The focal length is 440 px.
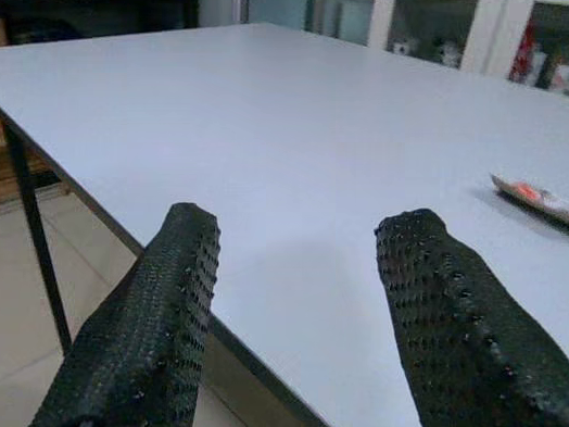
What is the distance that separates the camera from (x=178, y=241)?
0.077 m

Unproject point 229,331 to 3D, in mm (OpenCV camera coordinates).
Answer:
(-30, 64, 241)

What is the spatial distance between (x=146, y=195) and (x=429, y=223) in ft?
0.997

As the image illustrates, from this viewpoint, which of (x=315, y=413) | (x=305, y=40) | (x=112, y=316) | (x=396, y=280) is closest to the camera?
(x=112, y=316)

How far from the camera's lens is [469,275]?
0.072 metres

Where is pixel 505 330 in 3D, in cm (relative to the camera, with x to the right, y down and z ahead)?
(3.1, 1.6, 6.4)

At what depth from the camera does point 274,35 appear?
90.7 centimetres

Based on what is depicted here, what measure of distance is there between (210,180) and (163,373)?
1.074 feet

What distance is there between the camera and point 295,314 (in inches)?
10.04

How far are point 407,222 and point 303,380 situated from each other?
15.3 cm

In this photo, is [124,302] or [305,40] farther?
[305,40]

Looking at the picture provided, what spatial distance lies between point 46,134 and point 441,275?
0.457 metres

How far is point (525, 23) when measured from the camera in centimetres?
104.7

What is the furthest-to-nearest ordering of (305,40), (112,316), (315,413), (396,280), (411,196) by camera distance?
(305,40)
(411,196)
(315,413)
(396,280)
(112,316)

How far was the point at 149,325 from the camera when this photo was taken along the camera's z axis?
61 millimetres

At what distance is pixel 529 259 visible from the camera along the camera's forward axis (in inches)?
12.64

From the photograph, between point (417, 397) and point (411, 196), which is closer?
point (417, 397)

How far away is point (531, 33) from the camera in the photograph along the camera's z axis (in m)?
1.063

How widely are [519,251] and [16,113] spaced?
0.510 meters

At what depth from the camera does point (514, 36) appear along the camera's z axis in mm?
1076

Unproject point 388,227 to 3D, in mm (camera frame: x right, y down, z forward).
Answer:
(23, 3, 99)

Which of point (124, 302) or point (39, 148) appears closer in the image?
point (124, 302)
